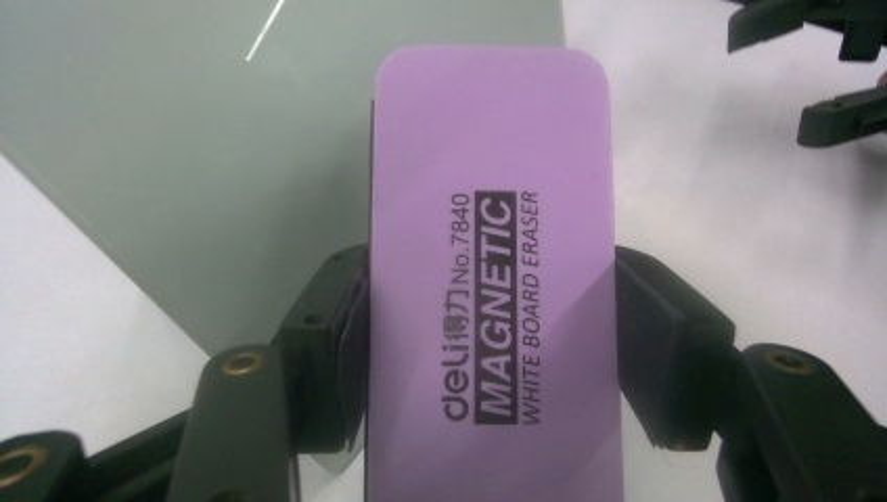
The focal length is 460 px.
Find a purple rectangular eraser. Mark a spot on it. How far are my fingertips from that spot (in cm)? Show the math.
Where the fingertips would meet: pixel (482, 281), depth ≈ 11.4 cm
Purple rectangular eraser: pixel (494, 383), depth ≈ 7.9 cm
Ahead = object depth - fingertip depth = 7.9 - 11.4 = -3.5 cm
Right of the fingertips ≈ -0.1 cm
Down from the fingertips ≈ 1.6 cm
Total distance = sqrt(ahead^2 + right^2 + down^2) = sqrt((-3.5)^2 + (-0.1)^2 + 1.6^2) = 3.8 cm
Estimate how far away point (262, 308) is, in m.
0.130
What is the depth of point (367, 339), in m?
0.080
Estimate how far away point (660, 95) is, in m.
0.336
